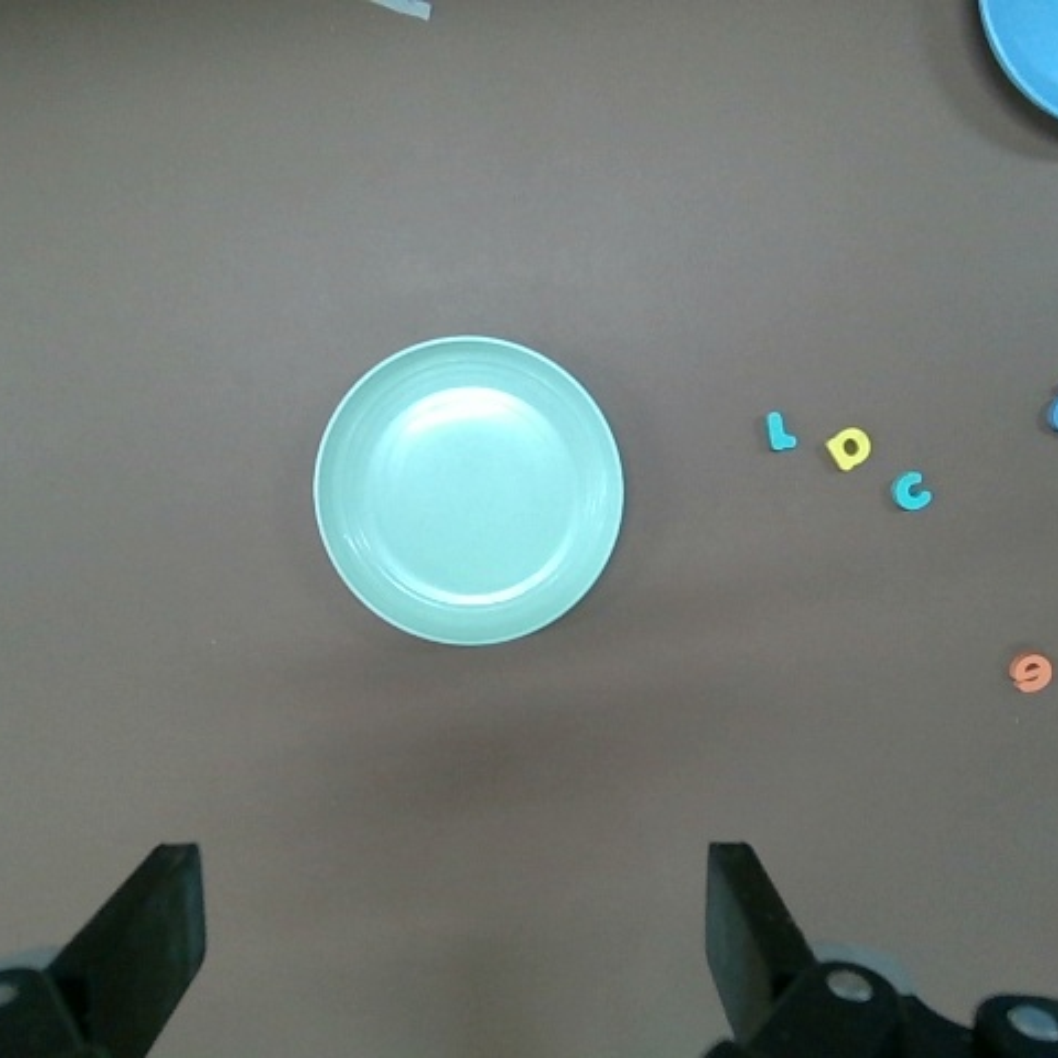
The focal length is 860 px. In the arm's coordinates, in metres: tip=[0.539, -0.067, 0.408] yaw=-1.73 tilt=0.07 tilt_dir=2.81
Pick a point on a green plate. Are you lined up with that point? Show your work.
Green plate: pixel (468, 474)
Going straight down, the gripper lands at: (503, 539)
Gap right in the picture ≈ -0.022 m
Gap up in the picture ≈ 0.043 m
Picture right, in the arm's axes = (cos(yaw), sin(yaw)) = (cos(-1.73), sin(-1.73)) = (-0.159, -0.987)
Picture up, in the arm's axes = (-sin(yaw), cos(yaw)) = (0.987, -0.159)
Move = gap right * picture right + gap up * picture up = -0.022 * (-0.159, -0.987) + 0.043 * (0.987, -0.159) = (0.046, 0.015) m
Goal = tip + move = (0.539, -0.067) + (0.046, 0.015) = (0.585, -0.052) m
Distance to move = sqrt(0.046^2 + 0.015^2) = 0.048 m
Lined up (within 0.02 m)? 0.048 >= 0.02, so no
